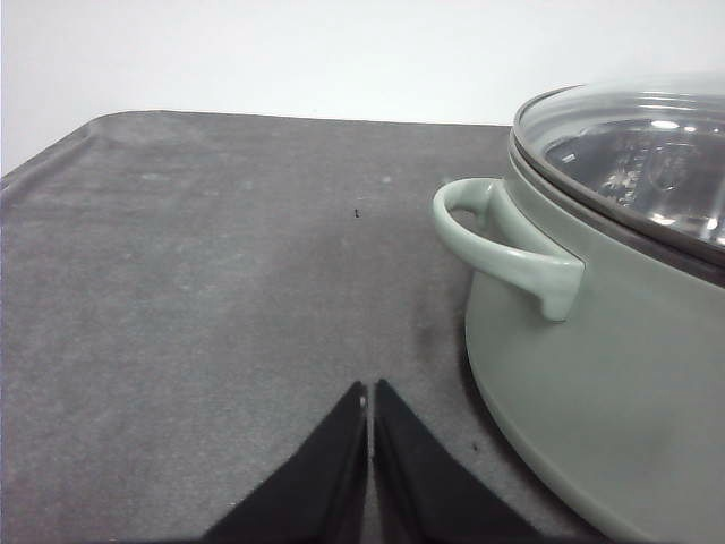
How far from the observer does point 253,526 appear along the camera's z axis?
71mm

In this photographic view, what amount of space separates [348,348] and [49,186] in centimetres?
36.9

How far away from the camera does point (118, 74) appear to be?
0.68 meters

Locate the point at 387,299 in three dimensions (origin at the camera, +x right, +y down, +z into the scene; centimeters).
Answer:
(0.8, 2.0, 36.4)

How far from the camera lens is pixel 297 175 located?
1.801ft

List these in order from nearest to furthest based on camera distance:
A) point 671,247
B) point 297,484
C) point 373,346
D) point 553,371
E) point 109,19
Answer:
point 297,484, point 671,247, point 553,371, point 373,346, point 109,19

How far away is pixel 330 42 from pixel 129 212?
0.36 meters

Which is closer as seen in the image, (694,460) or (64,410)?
(694,460)

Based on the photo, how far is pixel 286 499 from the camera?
0.08m

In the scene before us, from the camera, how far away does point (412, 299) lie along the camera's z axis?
36.5 centimetres

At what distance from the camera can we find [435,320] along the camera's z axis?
1.136 ft

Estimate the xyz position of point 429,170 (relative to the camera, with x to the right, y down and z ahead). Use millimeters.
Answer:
(59, -113, 578)

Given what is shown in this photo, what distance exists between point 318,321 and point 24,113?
617 millimetres

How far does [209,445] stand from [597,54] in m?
0.68

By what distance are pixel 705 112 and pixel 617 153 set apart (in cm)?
5.7

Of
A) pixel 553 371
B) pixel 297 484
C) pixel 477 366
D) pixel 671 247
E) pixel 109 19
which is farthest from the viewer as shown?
pixel 109 19

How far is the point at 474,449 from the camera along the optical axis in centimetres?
25.9

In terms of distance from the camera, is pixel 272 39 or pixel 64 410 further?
pixel 272 39

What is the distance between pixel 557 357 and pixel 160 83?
26.48 inches

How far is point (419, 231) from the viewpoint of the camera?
1.482 feet

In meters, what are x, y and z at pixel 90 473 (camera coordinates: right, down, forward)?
(-0.133, 0.094, 0.240)

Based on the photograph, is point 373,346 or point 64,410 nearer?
point 64,410

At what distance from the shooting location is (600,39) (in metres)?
0.67
